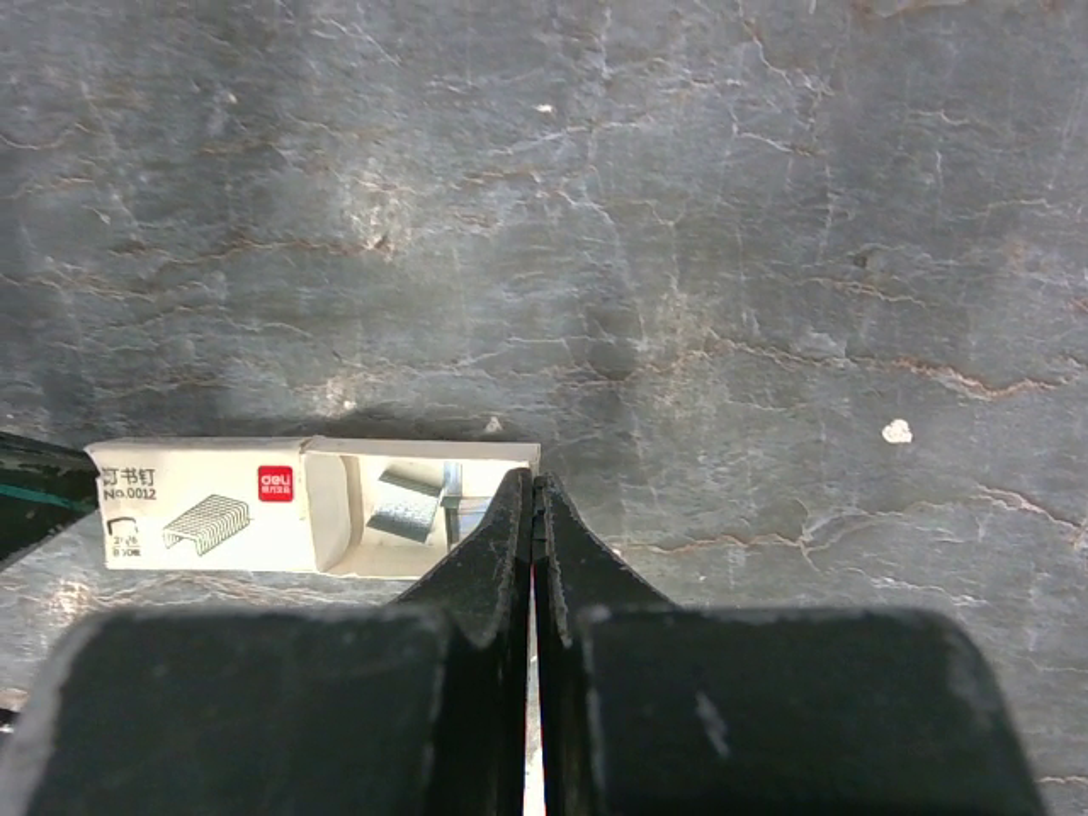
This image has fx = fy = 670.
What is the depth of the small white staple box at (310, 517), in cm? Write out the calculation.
Real size ~ 3.1 cm
Edges: (309, 570), (313, 437)
Size in pixels = sqrt((313 - 309)**2 + (570 - 437)**2) = 133 px
Distance from the camera = focal length * real size / size in pixels = 670 * 3.1 / 133 = 15.6 cm
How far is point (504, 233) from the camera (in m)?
0.153
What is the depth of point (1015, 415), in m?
0.159
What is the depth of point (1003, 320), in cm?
15.3
